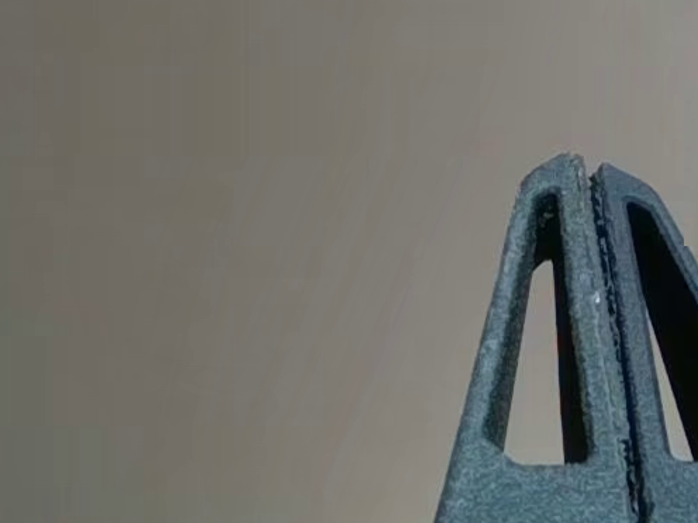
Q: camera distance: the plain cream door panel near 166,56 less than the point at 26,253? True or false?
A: true
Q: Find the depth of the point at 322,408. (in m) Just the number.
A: 0.670
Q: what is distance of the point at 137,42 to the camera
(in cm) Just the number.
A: 48.9
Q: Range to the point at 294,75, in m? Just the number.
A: 0.491
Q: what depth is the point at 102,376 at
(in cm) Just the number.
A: 67.1
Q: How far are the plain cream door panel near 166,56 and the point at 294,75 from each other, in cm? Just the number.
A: 6.6
